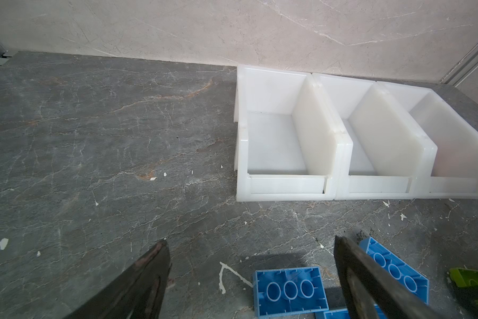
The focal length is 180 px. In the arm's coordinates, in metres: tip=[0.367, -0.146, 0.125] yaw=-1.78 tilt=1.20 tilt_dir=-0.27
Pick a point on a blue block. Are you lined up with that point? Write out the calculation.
Blue block: at (289, 291)
Where the gripper would land if it went straight down: (236, 286)
Offset right in the image ~ 0.047 m
Offset up in the image ~ -0.005 m
Image right, in the arm's axes = (cos(yaw), sin(yaw)) = (cos(-1.78), sin(-1.78)) = (-0.208, -0.978)
Image up, in the arm's axes = (-sin(yaw), cos(yaw)) = (0.978, -0.208)
Move = offset right * image right + offset up * image up = 0.047 * (-0.208, -0.978) + (-0.005) * (0.978, -0.208) = (-0.015, -0.045) m
Target = tip + move = (0.367, -0.146) + (-0.015, -0.045) = (0.352, -0.191) m
Distance to move = sqrt((-0.015)**2 + (-0.045)**2) = 0.047 m
Lined up (within 0.02 m)? 0.047 >= 0.02, so no
